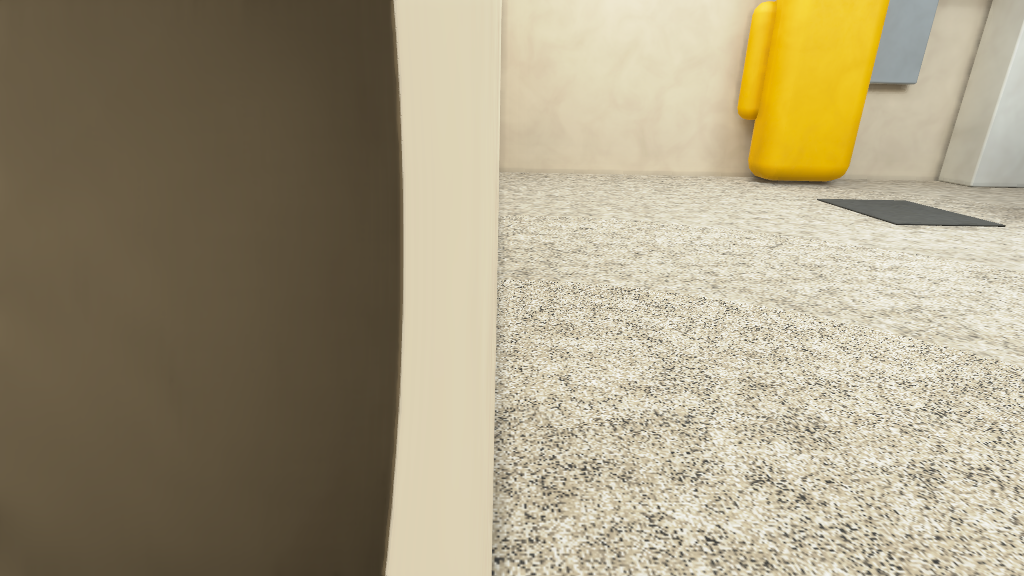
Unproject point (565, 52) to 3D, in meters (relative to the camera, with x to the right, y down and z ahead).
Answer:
(0.496, -2.184, 4.756)

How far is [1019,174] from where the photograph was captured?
4.81 m

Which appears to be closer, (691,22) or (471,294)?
(471,294)

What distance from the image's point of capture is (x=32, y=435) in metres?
0.12

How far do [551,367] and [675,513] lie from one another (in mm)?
544

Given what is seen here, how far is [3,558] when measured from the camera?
10.8 centimetres

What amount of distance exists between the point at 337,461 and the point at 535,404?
0.90m

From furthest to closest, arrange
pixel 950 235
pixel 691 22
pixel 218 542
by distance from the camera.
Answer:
pixel 691 22, pixel 950 235, pixel 218 542

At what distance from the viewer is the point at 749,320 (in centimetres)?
170.7

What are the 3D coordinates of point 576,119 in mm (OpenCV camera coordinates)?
(624, -1630, 4961)

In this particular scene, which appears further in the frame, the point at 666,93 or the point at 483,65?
the point at 666,93

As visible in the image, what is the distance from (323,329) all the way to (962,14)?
6.63m

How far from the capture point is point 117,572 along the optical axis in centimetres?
14.1

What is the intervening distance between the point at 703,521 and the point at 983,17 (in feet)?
20.58

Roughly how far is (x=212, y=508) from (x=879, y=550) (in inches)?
39.80

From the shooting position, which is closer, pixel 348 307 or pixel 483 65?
pixel 483 65

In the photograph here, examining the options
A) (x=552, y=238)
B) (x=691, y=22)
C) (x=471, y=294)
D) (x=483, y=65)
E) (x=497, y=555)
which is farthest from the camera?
(x=691, y=22)

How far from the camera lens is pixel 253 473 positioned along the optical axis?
22.0 cm

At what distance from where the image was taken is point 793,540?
843 millimetres

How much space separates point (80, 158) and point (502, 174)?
493.6 centimetres

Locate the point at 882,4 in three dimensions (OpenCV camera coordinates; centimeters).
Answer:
(304.6, -233.0, 421.6)

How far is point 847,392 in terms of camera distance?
1.29 meters

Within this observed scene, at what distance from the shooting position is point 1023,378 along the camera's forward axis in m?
1.38
